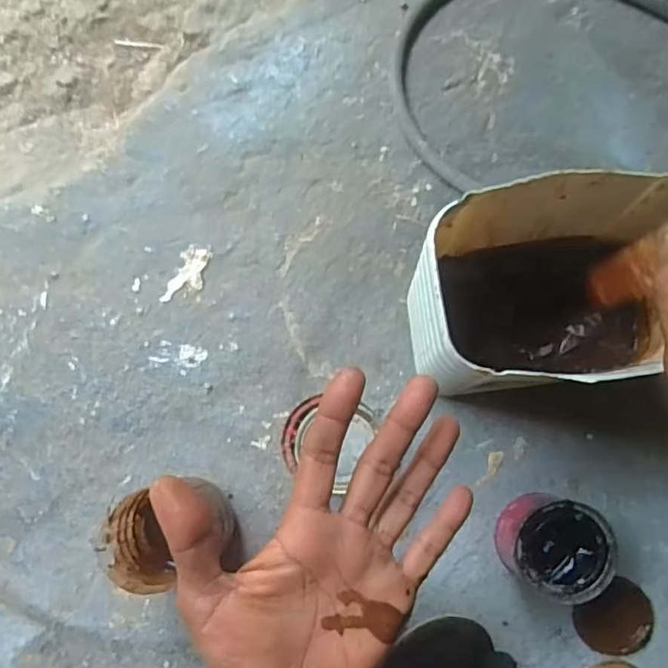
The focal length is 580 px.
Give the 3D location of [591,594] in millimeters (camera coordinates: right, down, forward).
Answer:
(187, 191, 391)

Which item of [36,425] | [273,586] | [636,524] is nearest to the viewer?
[273,586]

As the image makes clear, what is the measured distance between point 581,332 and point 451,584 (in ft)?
0.77

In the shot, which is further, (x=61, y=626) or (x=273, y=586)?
(x=61, y=626)

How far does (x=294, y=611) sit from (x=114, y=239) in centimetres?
39.6

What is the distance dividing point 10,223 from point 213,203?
0.632 feet

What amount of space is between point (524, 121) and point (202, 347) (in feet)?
1.14

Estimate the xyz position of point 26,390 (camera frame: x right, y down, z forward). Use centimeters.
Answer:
(-27.3, 5.7, 53.0)

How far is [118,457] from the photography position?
1.664 ft

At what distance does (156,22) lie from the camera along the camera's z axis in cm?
70.2

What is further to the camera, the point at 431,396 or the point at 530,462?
the point at 530,462

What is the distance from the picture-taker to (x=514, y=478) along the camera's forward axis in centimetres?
48.0

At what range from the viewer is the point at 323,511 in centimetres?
28.5

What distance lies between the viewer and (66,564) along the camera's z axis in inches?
19.44

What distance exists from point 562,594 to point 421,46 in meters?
0.48

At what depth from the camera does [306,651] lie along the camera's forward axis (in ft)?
0.91

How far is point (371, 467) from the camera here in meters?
0.30

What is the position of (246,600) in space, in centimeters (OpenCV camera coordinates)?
(-4.2, 13.2, 27.1)

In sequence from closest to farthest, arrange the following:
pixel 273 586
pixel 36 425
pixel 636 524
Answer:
pixel 273 586, pixel 636 524, pixel 36 425

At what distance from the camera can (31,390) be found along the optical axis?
52.9 centimetres

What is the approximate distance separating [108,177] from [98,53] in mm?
215

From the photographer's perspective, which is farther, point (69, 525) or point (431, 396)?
point (69, 525)

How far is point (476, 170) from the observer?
0.54 meters
